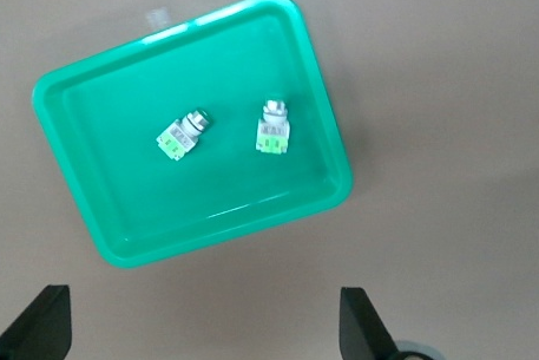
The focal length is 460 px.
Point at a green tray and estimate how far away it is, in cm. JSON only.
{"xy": [150, 207], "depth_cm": 59.4}
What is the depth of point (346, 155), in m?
0.539
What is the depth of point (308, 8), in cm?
53.0
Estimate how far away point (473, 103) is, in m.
0.545
